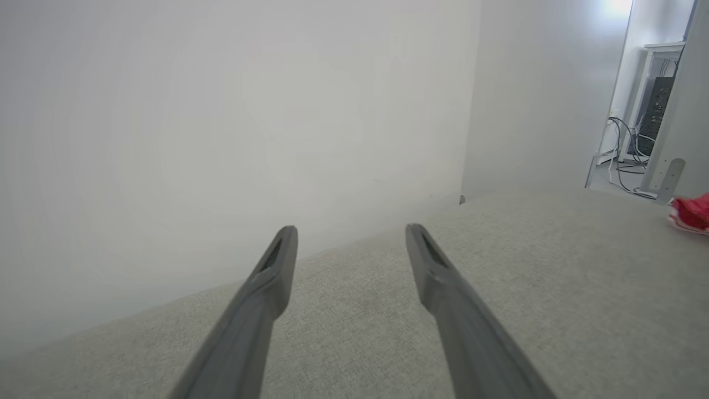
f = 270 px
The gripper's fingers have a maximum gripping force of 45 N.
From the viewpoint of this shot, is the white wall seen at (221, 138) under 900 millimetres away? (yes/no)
yes
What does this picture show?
Two grey gripper fingers reach over a mostly bare, speckled grey surface with pale walls behind it.
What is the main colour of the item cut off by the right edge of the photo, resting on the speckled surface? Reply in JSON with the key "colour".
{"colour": "red"}
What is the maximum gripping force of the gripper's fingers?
The maximum gripping force of the fingers is 45 N.
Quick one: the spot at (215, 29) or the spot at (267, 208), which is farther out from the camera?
the spot at (267, 208)
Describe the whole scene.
A pair of grey gripper fingers points across a speckled grey surface bordered by plain pale walls. A red and white item is partly visible at the right edge. Beyond an opening at the upper right, there are loose cables and a dark piece of equipment.
